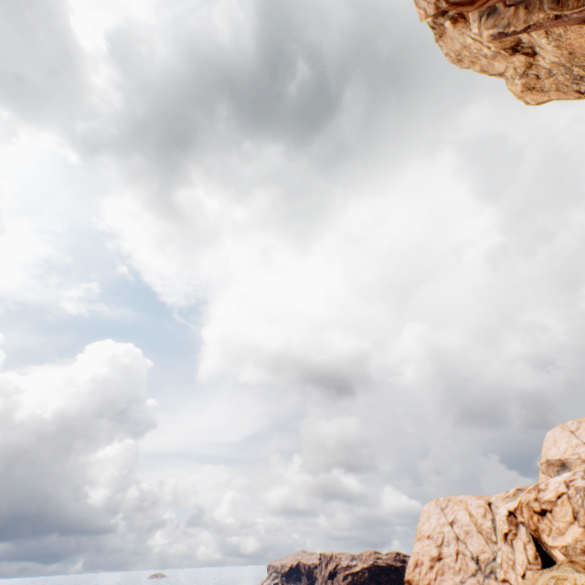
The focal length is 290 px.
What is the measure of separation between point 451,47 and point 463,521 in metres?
99.5

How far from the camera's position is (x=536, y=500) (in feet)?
170

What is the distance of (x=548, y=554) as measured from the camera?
49844 millimetres

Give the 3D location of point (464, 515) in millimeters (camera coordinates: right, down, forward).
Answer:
(44769, 58069, 76000)

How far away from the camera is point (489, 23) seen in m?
8.00

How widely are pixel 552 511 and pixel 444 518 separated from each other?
127ft

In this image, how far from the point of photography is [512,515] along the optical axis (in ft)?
192

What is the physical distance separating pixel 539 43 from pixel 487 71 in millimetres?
5555

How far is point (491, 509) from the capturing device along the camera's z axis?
70188 mm

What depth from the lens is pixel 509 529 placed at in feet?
185

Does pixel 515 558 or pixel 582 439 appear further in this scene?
pixel 582 439

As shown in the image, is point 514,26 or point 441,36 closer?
point 514,26

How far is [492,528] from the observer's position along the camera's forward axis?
222 feet

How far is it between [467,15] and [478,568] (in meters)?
98.9

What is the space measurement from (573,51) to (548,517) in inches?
2705

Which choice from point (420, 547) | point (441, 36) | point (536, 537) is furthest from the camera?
point (420, 547)

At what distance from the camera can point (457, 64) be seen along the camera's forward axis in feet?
65.7

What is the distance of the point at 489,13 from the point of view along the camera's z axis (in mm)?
8047

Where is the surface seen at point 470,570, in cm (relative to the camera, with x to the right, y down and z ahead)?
(4118, 6447, 6775)

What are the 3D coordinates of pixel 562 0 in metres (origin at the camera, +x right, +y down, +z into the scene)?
(5.67, -6.13, 6.14)

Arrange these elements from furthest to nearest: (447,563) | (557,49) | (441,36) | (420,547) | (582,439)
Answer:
(420,547) → (447,563) → (582,439) → (441,36) → (557,49)

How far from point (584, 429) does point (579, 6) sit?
96.8m
